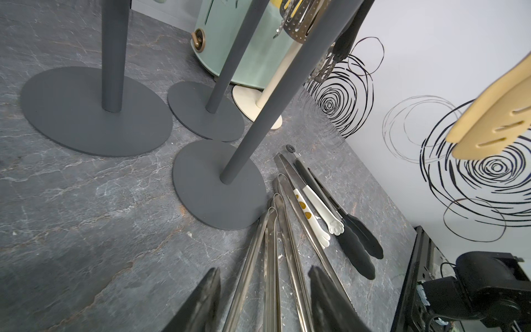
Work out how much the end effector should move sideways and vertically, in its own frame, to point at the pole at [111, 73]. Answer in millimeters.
left by 162 mm, then up by 83 mm
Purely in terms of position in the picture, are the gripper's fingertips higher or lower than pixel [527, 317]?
higher
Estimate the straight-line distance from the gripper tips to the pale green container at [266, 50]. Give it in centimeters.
41.9 cm
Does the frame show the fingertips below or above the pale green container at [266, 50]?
below
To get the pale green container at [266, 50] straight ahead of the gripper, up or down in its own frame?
up
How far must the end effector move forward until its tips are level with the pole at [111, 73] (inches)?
6.1 in
